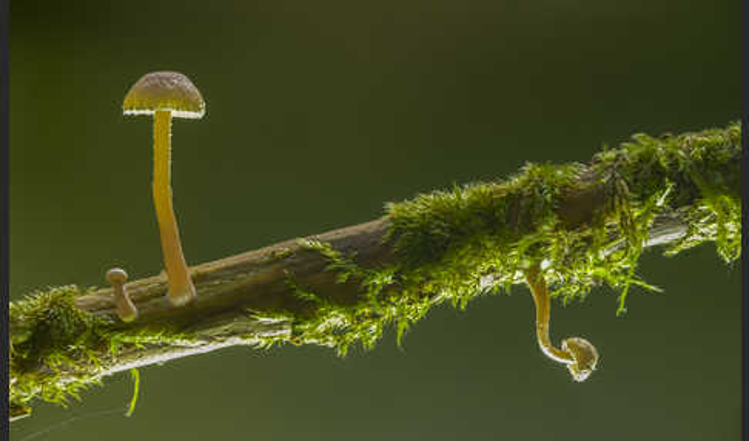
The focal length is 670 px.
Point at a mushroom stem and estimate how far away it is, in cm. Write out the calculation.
Location: (168, 216)
Endpoints: (156, 111), (179, 304)
Apparent size = sqrt((179 - 156)**2 + (304 - 111)**2) = 194 px
Real size ~ 2.3 cm
Depth = focal length * real size / apparent size = 670 * 2.3 / 194 = 7.9 cm
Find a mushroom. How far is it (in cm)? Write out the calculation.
Location: (162, 110)
Endpoints: (159, 73), (178, 304)
Apparent size = sqrt((178 - 159)**2 + (304 - 73)**2) = 232 px
Real size ~ 2.6 cm
Depth = focal length * real size / apparent size = 670 * 2.6 / 232 = 7.5 cm
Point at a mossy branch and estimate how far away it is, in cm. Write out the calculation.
Location: (404, 264)
Endpoints: (16, 363), (737, 178)
Apparent size = sqrt((737 - 16)**2 + (363 - 178)**2) = 744 px
Real size ~ 9.0 cm
Depth = focal length * real size / apparent size = 670 * 9.0 / 744 = 8.1 cm
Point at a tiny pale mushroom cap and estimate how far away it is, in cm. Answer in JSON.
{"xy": [164, 96], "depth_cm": 7.5}
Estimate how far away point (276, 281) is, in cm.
8.1
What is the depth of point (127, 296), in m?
0.079
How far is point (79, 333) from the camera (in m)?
0.079
